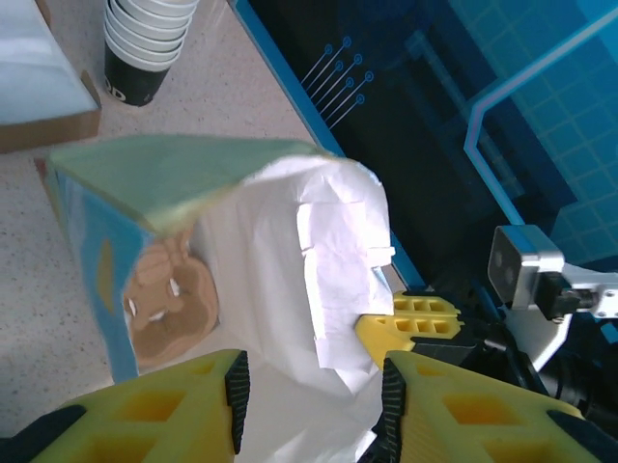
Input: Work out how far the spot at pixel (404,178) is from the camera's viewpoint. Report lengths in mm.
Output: 692
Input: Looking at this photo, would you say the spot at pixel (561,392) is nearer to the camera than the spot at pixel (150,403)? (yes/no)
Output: No
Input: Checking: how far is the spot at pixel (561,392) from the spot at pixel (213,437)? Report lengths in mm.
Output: 257
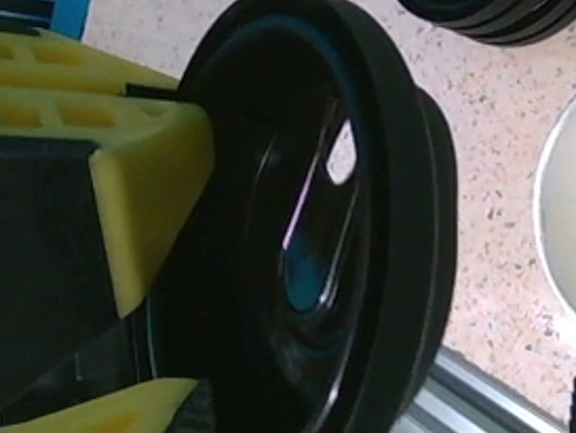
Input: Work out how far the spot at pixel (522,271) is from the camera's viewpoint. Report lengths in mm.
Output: 366
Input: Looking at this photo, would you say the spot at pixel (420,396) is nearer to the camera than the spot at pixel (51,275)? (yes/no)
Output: No
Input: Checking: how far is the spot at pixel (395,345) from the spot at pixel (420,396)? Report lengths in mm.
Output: 299
